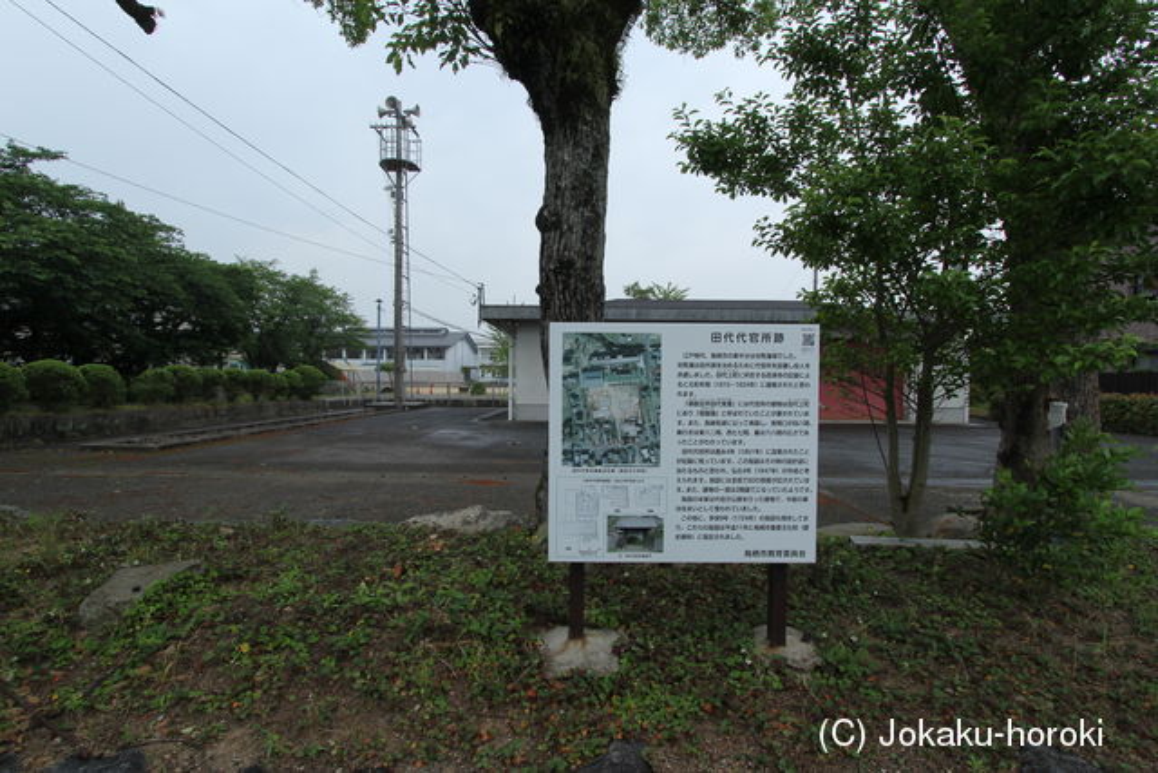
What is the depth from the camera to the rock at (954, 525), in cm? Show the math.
Edges: (931, 525), (978, 528)
True span parallel to the image plane ≈ 35.2 cm
Span in pixels = √((978 − 931)² + (528 − 525)²) = 47 px
Focal length ≈ 550 px
Distance from the camera = focal length × true span ÷ span in pixels = 550 × 35.2 ÷ 47 = 411.9 cm
